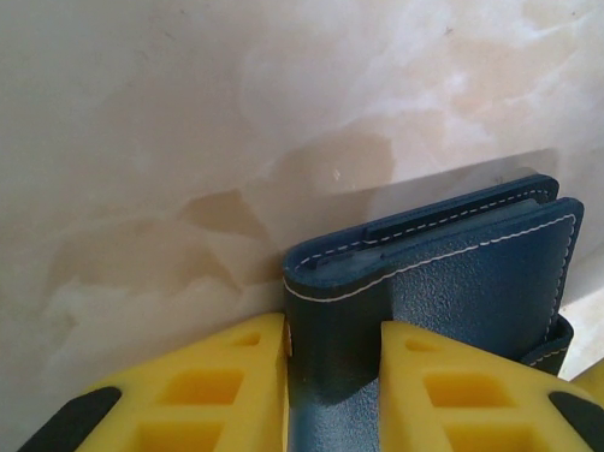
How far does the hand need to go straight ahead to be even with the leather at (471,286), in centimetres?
0.8 centimetres
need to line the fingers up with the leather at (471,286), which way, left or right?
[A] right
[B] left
A
